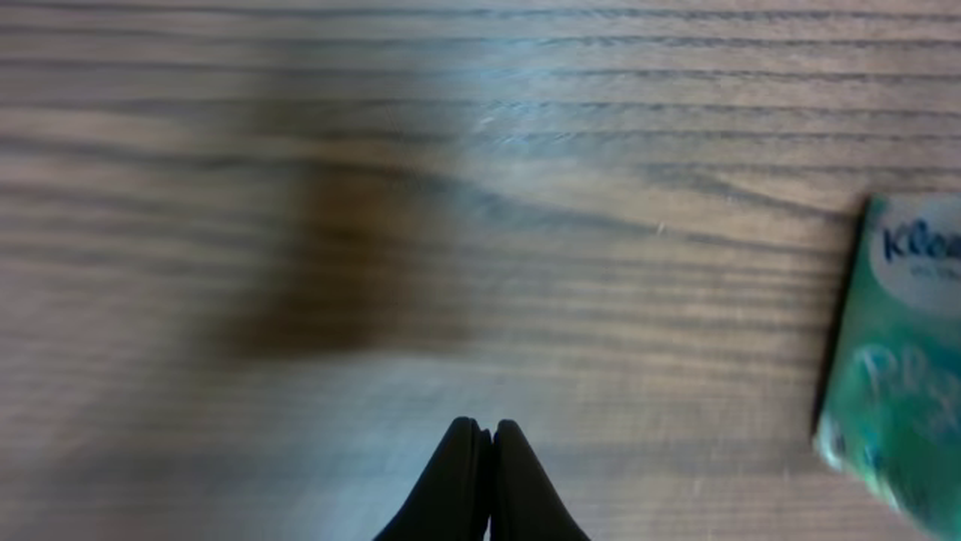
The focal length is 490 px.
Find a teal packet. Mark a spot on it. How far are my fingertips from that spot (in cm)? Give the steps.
Where the fingertips would meet: at (476, 444), depth: about 9.5 cm
Teal packet: at (889, 421), depth: about 11.6 cm
Ahead = object depth - fingertip depth = 11.6 - 9.5 = 2.1 cm
Right of the fingertips: about 9.9 cm
Down from the fingertips: about 0.2 cm
Distance = sqrt(ahead^2 + right^2 + down^2) = sqrt(2.1^2 + 9.9^2 + 0.2^2) = 10.1 cm
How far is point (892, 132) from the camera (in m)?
0.12
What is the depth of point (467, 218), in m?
0.11
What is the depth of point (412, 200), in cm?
10.9
